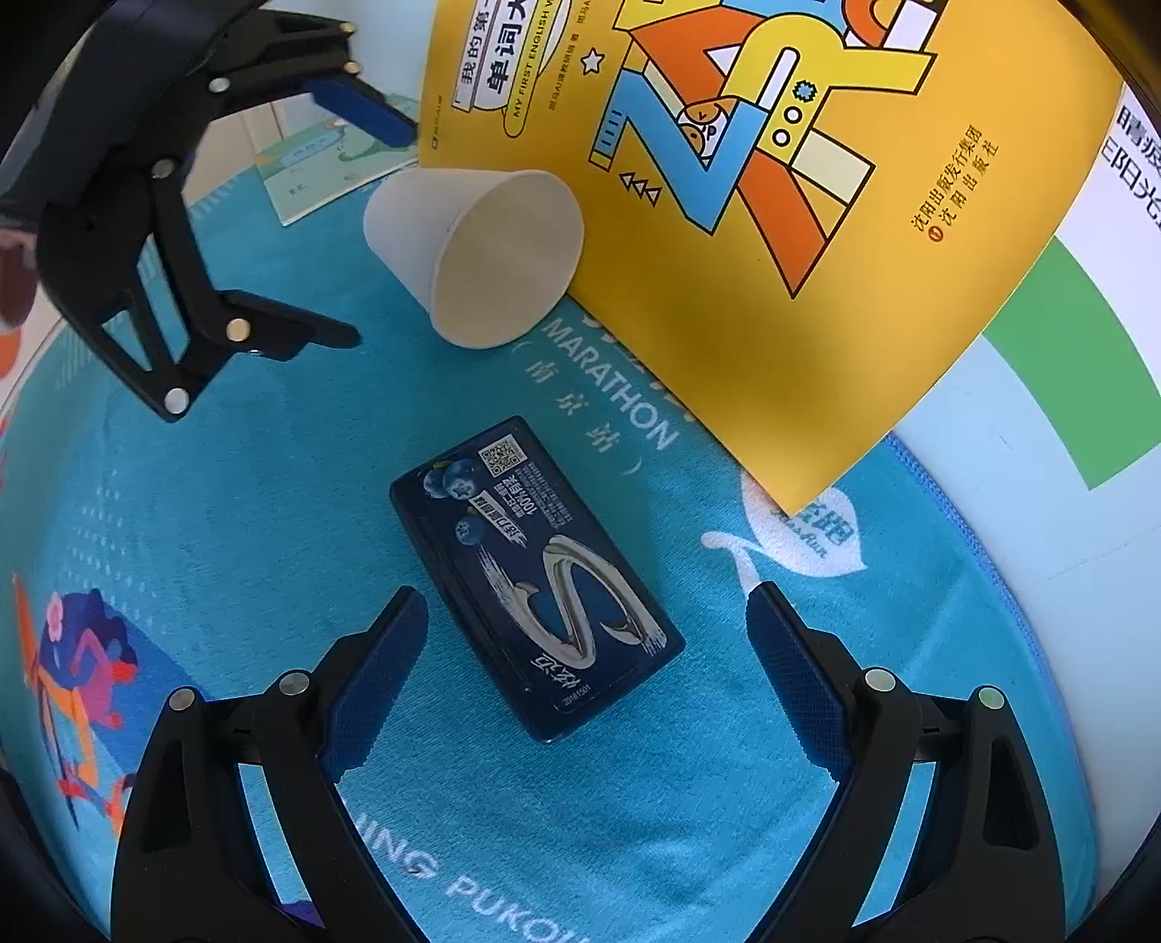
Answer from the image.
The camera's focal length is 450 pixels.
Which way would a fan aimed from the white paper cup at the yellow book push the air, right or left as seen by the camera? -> right
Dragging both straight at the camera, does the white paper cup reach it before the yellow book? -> no
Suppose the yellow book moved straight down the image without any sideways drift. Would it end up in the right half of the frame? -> yes
